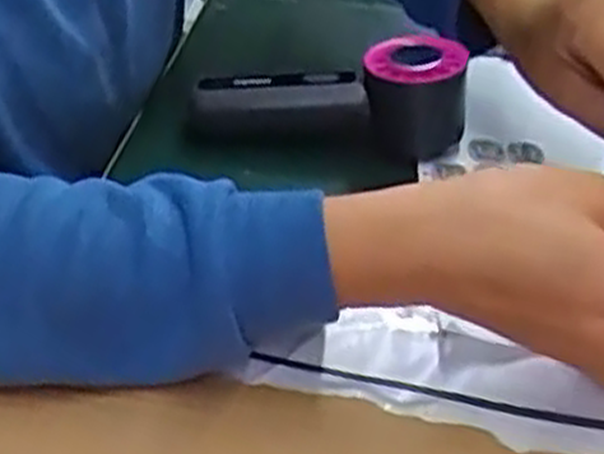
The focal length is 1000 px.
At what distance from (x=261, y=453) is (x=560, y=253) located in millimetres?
133

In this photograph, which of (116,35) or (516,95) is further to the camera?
(516,95)

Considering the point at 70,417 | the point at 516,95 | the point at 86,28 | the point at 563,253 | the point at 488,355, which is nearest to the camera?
the point at 563,253

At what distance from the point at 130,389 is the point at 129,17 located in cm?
22.5

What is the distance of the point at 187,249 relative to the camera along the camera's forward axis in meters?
0.363

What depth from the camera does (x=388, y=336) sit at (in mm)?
444

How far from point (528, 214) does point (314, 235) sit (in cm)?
7.7

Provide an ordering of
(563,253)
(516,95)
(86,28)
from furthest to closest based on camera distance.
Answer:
(516,95), (86,28), (563,253)

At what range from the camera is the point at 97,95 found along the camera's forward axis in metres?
0.530

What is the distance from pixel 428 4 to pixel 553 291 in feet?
1.008

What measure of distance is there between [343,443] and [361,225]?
87mm

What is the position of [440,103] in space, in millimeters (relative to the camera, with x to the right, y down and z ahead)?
(74, -66, 540)

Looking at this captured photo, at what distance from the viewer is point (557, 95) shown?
495 mm

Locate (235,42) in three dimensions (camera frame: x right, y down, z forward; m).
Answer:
(-0.051, -0.141, 0.768)

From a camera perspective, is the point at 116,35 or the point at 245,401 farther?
the point at 116,35

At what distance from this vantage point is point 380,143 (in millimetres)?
560

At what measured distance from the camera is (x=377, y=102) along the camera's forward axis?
549 mm

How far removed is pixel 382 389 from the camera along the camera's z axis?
0.410 m

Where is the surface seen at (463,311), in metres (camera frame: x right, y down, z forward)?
(0.061, 0.032, 0.382)

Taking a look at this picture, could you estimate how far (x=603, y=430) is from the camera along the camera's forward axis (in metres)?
0.403

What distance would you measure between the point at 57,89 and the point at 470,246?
240 millimetres

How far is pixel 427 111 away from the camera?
0.543 m

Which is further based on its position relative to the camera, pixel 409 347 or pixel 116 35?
pixel 116 35
